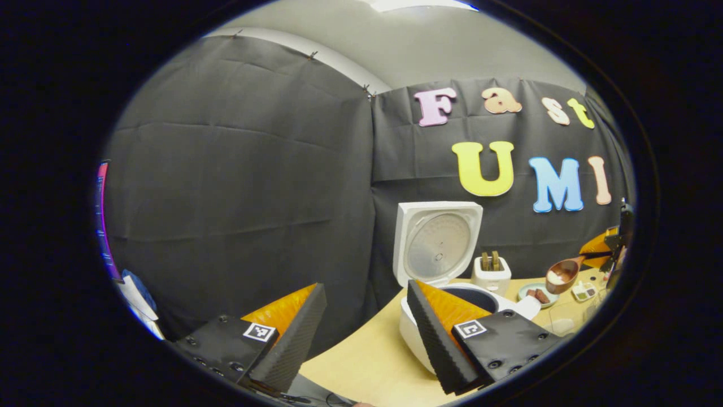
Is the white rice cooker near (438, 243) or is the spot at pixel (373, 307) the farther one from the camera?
the spot at pixel (373, 307)
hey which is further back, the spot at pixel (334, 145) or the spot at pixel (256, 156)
the spot at pixel (334, 145)
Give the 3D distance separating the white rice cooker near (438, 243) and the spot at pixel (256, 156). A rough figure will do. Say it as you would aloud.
seventy-one centimetres
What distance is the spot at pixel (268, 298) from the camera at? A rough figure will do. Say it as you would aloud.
fifty-seven centimetres
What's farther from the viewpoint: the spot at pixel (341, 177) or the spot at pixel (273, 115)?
the spot at pixel (341, 177)
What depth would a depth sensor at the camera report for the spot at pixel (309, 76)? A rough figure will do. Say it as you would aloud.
seventy-seven centimetres
